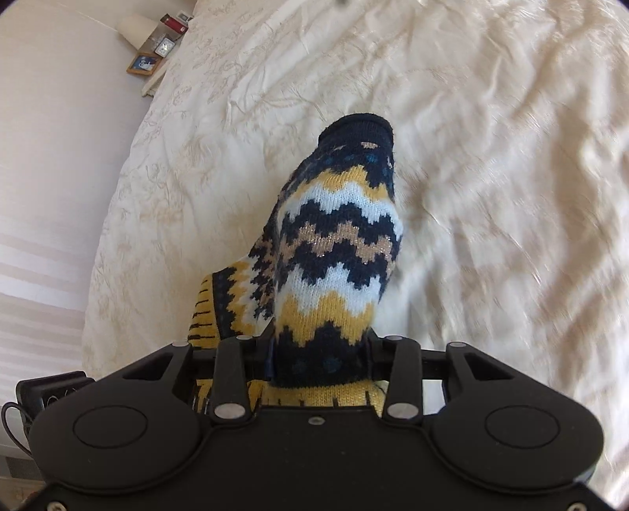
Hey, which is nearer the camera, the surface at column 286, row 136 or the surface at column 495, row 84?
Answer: The surface at column 495, row 84.
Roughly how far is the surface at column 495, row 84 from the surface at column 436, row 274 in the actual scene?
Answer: 0.164 meters.
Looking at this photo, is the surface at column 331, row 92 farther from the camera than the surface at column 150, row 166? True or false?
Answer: False.
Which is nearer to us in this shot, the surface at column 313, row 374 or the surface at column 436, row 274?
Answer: The surface at column 313, row 374.
